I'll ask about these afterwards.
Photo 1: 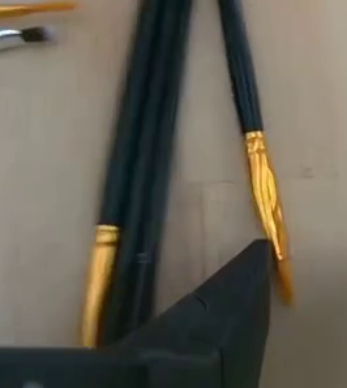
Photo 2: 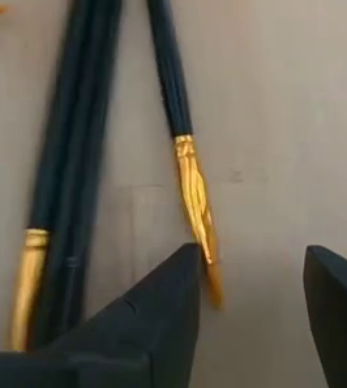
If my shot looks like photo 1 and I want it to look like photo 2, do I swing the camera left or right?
right
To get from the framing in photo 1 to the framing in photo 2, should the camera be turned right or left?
right
